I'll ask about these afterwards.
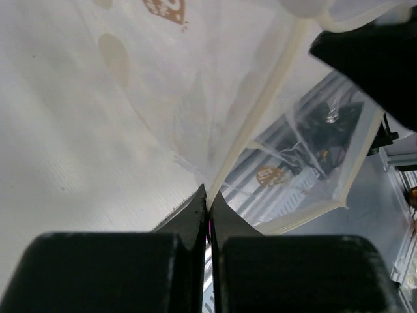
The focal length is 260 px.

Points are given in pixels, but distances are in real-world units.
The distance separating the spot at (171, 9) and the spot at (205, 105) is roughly 14.7 cm.
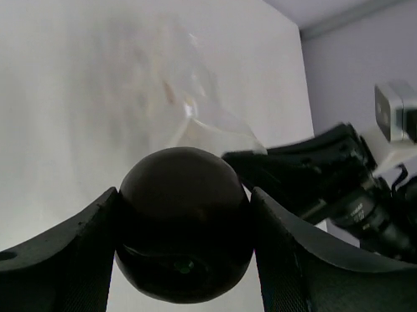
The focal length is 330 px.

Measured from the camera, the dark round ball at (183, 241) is 11.7 cm away.
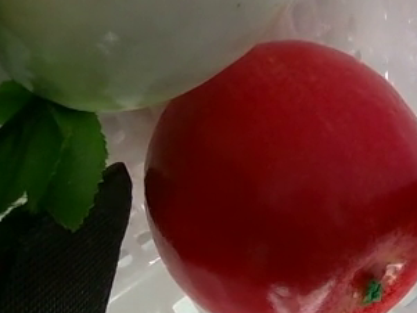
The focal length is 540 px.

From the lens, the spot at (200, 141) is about 12.4 cm away.
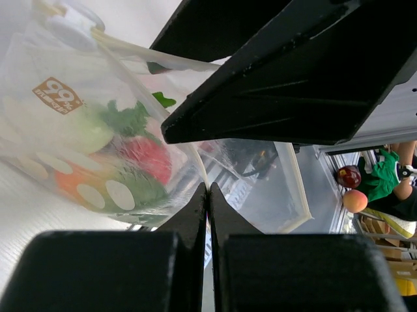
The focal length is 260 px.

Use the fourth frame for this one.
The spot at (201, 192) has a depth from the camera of 12.8 cm.
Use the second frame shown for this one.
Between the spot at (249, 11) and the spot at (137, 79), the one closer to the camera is the spot at (137, 79).
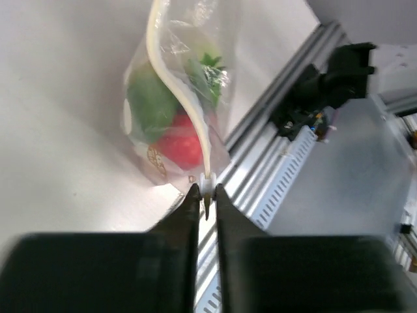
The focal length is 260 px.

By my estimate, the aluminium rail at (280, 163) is 47.5 cm from the camera.
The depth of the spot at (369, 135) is 66.7 cm.
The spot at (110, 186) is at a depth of 31.7 cm.
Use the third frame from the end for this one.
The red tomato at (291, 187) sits 11.4 cm from the camera.
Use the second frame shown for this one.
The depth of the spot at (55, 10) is 36.9 cm.
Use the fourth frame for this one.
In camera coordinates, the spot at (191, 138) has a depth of 12.2 cm.
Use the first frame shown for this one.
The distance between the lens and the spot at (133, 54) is 33.4 cm.
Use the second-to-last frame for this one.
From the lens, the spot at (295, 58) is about 9.4 cm away.
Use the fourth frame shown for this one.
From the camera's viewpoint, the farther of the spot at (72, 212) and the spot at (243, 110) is the spot at (72, 212).
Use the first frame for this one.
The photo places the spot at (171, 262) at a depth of 3.7 cm.
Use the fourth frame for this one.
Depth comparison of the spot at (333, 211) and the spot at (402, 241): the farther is the spot at (402, 241).
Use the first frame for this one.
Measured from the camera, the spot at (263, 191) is 43.3 cm away.
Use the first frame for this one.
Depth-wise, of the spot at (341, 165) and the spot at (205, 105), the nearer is the spot at (205, 105).
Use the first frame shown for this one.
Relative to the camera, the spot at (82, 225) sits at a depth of 27.3 cm.
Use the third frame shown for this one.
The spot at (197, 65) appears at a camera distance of 9.4 cm.
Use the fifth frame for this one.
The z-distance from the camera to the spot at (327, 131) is 56.3 cm.
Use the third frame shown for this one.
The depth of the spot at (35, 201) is 9.8 cm.
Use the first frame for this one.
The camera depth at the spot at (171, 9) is 37.1 cm.
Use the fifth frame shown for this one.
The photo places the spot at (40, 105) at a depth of 29.0 cm.
